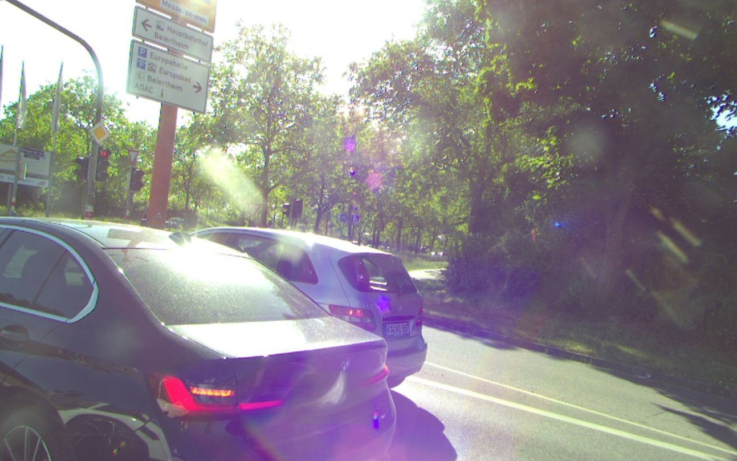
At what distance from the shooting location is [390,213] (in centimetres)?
2995

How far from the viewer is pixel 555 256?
635 inches

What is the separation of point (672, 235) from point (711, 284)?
3.06 meters

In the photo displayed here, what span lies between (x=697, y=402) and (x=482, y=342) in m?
4.23

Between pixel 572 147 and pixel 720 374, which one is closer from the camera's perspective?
pixel 720 374

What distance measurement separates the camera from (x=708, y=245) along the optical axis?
14.3 metres

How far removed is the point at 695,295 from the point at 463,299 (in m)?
6.11

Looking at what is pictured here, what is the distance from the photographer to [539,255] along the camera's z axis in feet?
51.5

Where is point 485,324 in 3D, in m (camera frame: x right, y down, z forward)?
(2.70, 2.09, 12.93)

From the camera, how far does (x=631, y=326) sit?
12958mm

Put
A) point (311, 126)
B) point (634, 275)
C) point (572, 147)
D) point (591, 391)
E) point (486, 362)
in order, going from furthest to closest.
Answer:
point (311, 126) → point (634, 275) → point (572, 147) → point (486, 362) → point (591, 391)

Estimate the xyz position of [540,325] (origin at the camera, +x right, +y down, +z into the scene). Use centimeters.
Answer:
(414, 220, 1358)

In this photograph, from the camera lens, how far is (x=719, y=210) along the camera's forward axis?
1552 centimetres

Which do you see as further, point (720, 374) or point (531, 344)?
point (531, 344)

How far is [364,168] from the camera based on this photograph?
31.0 meters

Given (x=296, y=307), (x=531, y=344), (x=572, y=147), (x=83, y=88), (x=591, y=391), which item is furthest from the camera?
(x=83, y=88)

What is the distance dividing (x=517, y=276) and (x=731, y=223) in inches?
217

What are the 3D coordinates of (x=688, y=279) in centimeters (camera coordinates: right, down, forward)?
(745, 111, 1324)

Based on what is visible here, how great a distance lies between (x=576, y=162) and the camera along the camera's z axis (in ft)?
45.7

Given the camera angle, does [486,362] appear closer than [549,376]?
No

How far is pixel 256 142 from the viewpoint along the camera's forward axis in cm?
3554

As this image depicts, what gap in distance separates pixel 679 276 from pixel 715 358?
254 centimetres

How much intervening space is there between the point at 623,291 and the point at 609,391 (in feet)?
21.4
